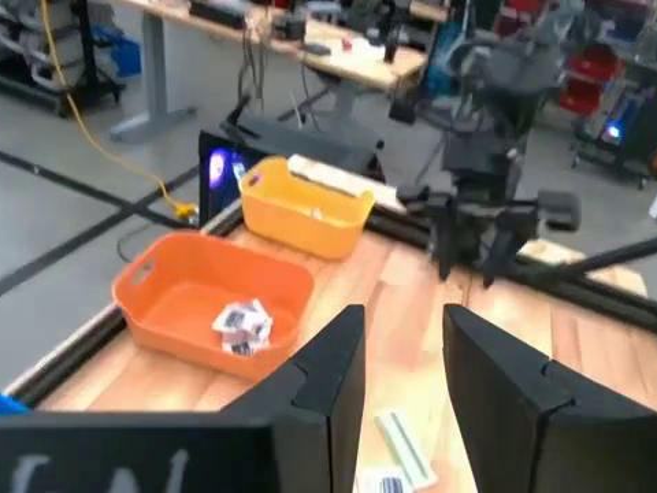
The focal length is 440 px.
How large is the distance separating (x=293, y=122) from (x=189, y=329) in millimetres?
2638

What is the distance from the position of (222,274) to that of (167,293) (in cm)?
7.1

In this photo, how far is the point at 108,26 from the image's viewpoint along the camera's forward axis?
307.0 cm

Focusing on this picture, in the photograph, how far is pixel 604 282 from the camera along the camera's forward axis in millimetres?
750

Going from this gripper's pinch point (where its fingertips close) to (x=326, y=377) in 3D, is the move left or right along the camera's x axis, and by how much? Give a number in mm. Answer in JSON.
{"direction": "left", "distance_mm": 20}

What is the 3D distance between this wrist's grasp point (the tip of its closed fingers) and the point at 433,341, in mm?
521

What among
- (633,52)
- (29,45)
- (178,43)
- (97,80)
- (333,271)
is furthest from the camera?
(178,43)

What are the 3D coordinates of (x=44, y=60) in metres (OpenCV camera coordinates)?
(-1.532, -1.005, 2.531)

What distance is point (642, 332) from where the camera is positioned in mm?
689

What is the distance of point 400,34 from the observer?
2341 mm

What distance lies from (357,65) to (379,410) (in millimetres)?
1712

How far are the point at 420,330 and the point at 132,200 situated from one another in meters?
1.920

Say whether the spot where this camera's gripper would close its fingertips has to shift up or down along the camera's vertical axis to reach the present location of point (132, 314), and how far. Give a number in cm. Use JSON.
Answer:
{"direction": "down", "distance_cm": 5.6}

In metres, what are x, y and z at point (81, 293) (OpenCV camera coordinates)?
(-0.890, 0.172, 1.677)

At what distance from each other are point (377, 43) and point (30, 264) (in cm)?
182.6

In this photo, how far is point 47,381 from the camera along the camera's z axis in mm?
462

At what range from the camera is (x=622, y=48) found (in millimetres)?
3255

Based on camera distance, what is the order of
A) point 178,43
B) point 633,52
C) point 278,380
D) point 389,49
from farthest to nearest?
1. point 178,43
2. point 633,52
3. point 389,49
4. point 278,380

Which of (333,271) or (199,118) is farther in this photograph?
(199,118)

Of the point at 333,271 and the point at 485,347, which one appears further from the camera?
the point at 333,271

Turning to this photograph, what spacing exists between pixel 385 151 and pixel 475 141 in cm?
280.9

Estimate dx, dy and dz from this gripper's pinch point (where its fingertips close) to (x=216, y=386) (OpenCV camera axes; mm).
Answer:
(-141, 135, 389)

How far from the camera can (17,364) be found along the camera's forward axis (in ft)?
4.631

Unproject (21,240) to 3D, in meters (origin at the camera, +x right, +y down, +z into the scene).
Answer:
(-1.209, -0.023, 1.848)

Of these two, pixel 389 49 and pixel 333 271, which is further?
pixel 389 49

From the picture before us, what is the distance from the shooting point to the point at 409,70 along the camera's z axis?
202.5 cm

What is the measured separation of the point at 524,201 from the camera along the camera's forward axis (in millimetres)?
409
